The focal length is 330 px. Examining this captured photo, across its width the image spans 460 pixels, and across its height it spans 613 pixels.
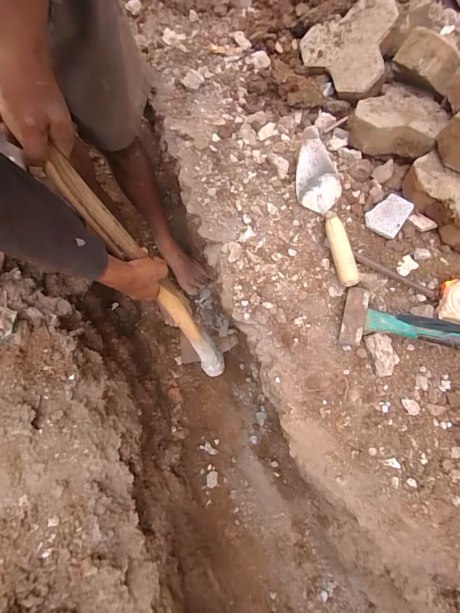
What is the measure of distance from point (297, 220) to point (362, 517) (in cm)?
54.8

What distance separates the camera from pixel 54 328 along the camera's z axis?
0.615 metres

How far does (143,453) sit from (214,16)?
1.000 meters

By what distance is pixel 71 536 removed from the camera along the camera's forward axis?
0.517 metres

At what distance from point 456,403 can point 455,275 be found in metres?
0.217

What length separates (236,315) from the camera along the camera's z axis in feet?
2.021

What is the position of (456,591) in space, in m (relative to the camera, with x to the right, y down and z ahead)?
(0.350, 0.432, 0.503)

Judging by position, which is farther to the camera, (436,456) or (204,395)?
(204,395)

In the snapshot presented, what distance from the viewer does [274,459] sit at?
2.853ft

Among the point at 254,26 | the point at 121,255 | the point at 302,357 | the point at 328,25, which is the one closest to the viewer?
the point at 121,255

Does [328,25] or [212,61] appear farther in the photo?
[212,61]

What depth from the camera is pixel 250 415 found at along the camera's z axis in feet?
2.956

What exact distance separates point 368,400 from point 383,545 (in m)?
0.248

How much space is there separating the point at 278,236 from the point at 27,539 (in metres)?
0.605

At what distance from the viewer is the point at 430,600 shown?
528 millimetres

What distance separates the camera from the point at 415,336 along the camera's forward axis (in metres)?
0.532

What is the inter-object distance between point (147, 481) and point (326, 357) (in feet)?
1.421

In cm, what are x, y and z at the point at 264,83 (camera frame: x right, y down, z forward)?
(8.0, -50.0, 70.7)

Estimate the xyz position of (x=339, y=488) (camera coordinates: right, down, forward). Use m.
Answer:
(0.191, 0.307, 0.570)

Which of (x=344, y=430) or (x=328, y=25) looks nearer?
(x=344, y=430)

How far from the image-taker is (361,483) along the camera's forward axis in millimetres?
546

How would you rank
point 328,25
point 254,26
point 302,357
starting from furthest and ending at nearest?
point 254,26 → point 328,25 → point 302,357

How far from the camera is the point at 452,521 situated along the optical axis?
1.665 ft
